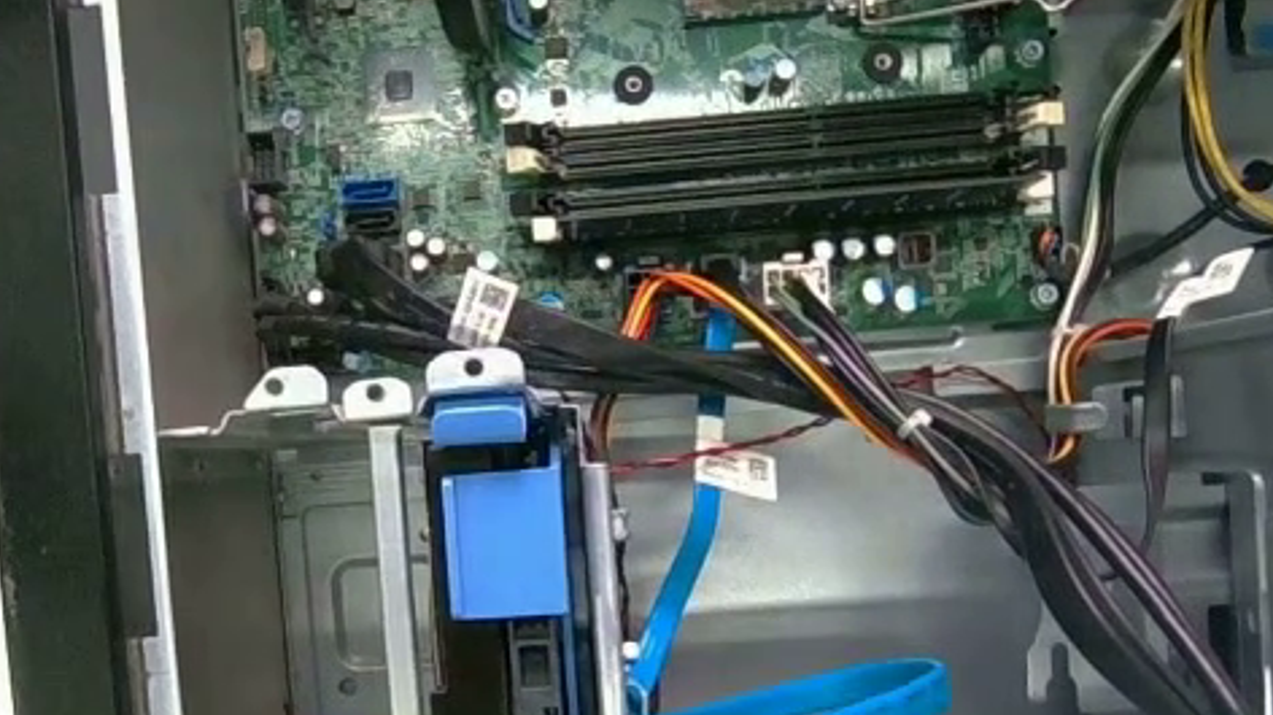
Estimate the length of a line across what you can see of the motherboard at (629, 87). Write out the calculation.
Actual size ≈ 24.5 cm
Endpoints: (244, 87), (1050, 87)
Size in the image = 1050 - 244 = 806 px
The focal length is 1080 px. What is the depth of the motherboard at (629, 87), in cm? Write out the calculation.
Distance = focal length · actual size / size in the image = 1080 · 24.5 / 806 = 32.8 cm
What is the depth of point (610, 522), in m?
0.20
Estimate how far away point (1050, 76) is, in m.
0.32
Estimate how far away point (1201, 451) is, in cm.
26.0
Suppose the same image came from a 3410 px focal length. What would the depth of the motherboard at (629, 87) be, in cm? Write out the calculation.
Distance = focal length · actual size / size in the image = 3410 · 24.5 / 806 = 103.7 cm
